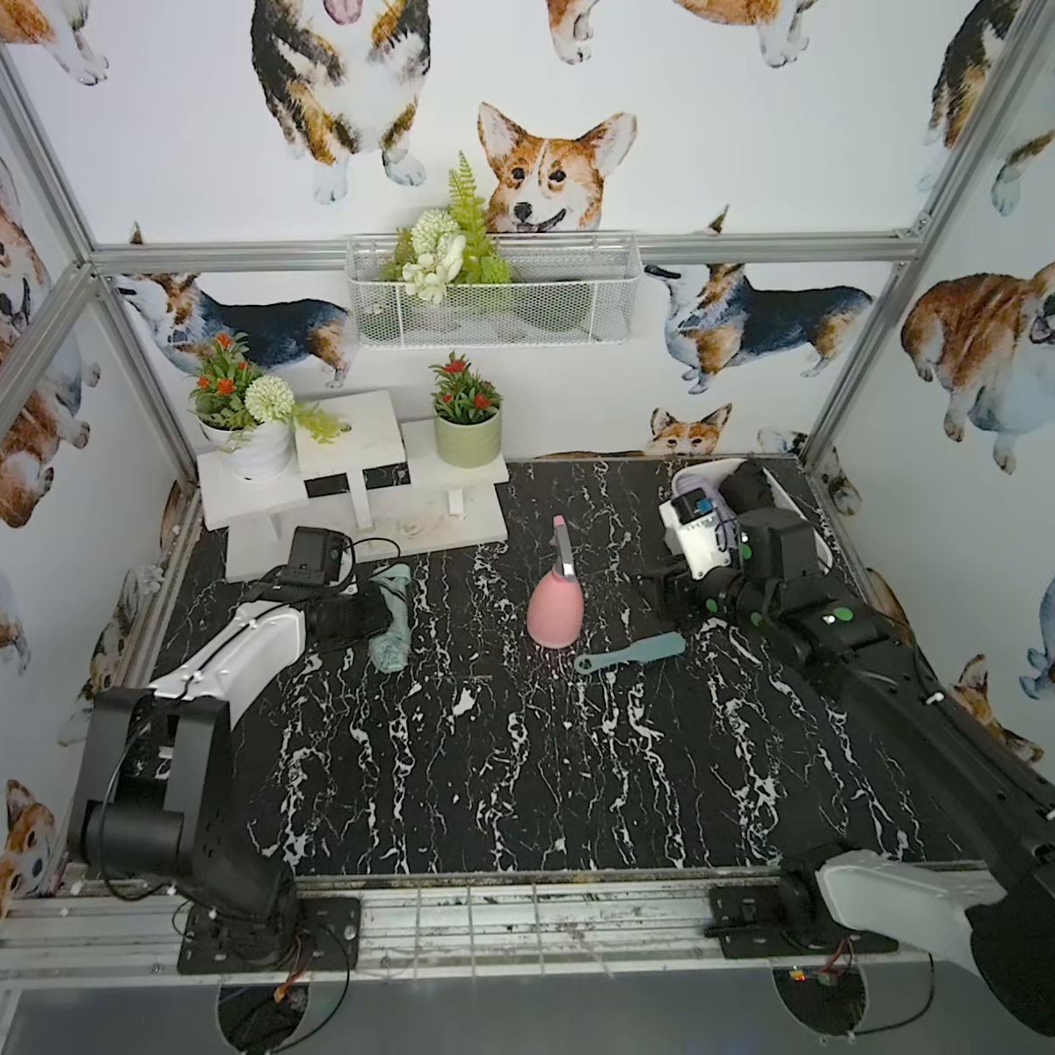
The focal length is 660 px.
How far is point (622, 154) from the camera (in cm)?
87.4
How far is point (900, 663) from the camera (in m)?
0.534
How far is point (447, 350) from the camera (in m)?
0.936
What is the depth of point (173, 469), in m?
1.229
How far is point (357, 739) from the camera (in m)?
0.904
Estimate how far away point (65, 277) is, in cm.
91.0
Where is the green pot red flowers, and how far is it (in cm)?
(468, 409), 92.6 cm
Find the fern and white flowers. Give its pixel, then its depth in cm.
(442, 250), 80.4 cm
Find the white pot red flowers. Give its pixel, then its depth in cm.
(251, 419), 89.9 cm
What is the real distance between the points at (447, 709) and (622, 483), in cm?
54.1
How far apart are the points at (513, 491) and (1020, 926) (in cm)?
88.9
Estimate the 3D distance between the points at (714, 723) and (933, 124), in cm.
83.9
